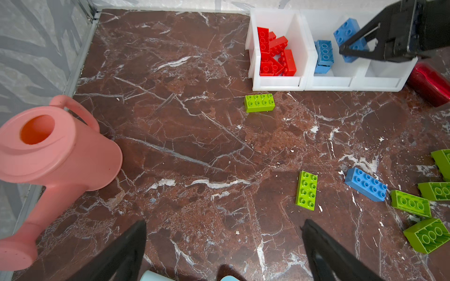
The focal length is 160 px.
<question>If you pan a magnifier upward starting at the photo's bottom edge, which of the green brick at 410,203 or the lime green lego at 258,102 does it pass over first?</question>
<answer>the green brick</answer>
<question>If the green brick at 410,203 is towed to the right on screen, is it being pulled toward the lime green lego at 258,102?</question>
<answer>no</answer>
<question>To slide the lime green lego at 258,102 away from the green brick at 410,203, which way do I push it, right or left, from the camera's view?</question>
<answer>left</answer>
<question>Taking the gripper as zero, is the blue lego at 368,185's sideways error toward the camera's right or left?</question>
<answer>right</answer>
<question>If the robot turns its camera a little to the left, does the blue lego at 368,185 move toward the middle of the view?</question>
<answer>no</answer>
